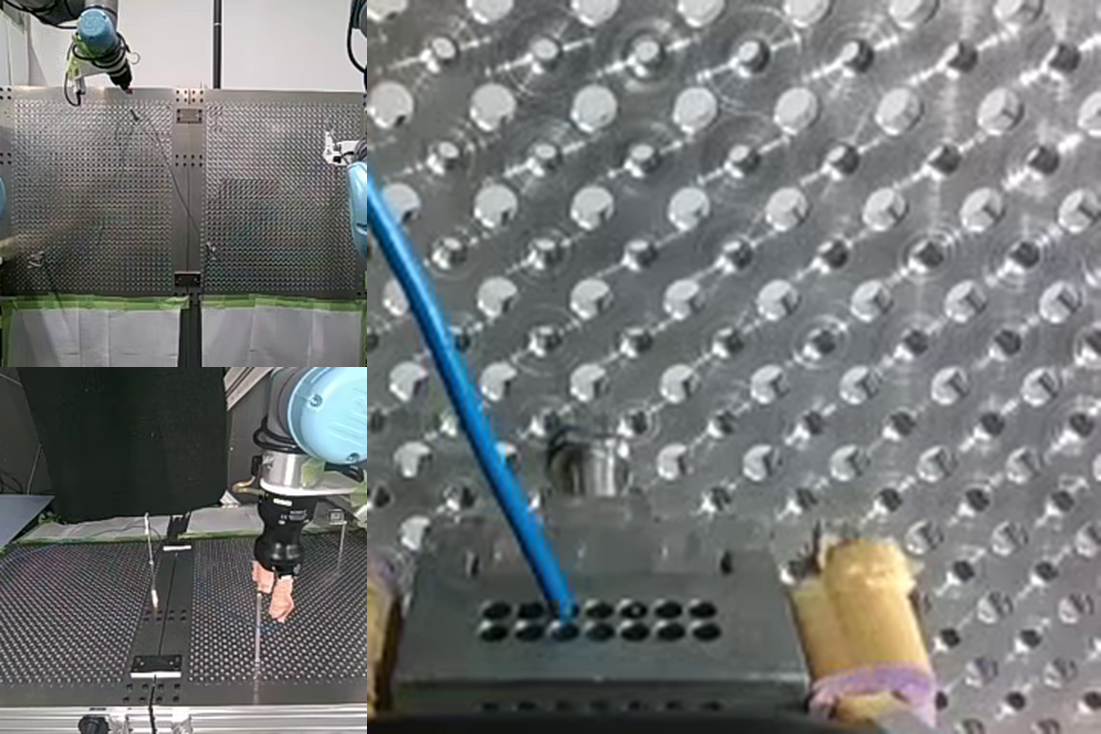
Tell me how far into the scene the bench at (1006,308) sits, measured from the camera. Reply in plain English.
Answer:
26.4 centimetres or so.
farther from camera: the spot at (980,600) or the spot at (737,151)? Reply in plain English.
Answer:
The more distant is the spot at (980,600).
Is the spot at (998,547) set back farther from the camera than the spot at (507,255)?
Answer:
yes
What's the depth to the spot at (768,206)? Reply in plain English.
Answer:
The depth is 24.6 centimetres.
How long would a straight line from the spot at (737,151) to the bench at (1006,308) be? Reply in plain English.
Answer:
Straight line: 7.0 centimetres.
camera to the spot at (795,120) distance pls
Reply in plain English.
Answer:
The camera is 23.9 centimetres from the spot at (795,120).
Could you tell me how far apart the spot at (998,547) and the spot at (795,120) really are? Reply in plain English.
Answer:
11.9 centimetres
